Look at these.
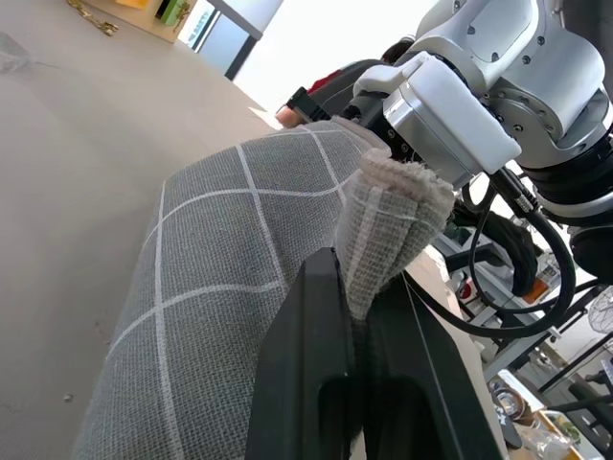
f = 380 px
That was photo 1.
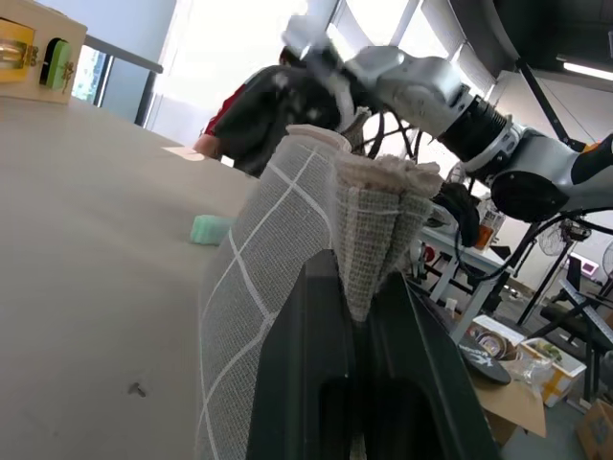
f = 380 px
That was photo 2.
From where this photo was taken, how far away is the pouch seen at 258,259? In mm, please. 141
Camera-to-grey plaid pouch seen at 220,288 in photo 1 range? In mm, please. 107
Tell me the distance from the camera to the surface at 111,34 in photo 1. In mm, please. 409
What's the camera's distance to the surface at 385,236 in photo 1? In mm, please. 64
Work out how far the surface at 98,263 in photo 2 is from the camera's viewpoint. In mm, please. 230
